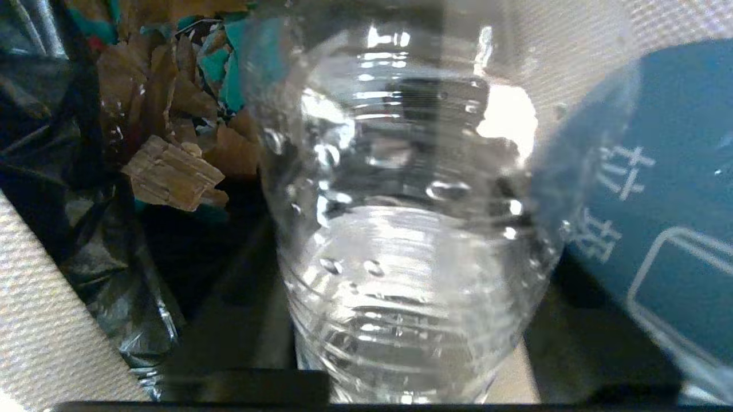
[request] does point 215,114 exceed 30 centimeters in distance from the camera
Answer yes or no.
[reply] Yes
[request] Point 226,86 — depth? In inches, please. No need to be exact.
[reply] 18 inches
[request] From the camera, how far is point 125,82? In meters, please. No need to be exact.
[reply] 0.32 meters
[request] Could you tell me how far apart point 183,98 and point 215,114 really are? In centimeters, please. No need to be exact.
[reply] 4 centimeters
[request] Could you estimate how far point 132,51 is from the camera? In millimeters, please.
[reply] 328 millimeters
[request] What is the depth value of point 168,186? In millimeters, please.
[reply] 289 millimeters
